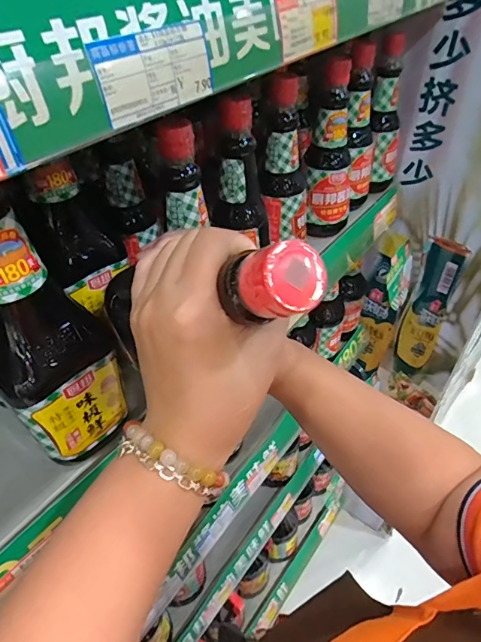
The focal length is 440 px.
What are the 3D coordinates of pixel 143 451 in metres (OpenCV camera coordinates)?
(-0.050, 0.068, 0.228)

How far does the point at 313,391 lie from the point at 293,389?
0.015 meters

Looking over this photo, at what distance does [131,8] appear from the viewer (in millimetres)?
214

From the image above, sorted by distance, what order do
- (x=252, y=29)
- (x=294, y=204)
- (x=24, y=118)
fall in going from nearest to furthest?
(x=24, y=118), (x=252, y=29), (x=294, y=204)

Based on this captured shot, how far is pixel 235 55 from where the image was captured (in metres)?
0.271

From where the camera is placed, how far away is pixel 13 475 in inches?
14.28

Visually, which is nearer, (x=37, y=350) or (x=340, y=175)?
(x=37, y=350)

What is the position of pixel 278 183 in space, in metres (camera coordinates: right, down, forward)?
(0.043, -0.157, 0.502)

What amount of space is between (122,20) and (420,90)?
1.842ft

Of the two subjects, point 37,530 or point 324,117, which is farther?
point 324,117

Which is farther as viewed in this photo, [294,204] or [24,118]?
[294,204]

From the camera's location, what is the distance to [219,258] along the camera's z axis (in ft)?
0.711

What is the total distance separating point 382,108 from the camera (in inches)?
24.43

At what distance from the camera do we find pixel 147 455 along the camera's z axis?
227 mm

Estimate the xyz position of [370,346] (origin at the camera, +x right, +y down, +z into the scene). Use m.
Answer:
(0.289, 0.058, 0.979)

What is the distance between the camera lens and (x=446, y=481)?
35.4cm

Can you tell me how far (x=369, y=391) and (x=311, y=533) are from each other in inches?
38.78

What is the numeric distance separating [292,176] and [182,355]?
1.164 ft

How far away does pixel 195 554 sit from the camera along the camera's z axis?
2.034 feet

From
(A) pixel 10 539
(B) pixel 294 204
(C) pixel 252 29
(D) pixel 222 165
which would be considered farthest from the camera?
(B) pixel 294 204

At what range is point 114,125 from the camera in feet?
0.724

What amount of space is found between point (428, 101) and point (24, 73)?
2.038 ft

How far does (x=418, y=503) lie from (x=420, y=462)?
3.4 centimetres
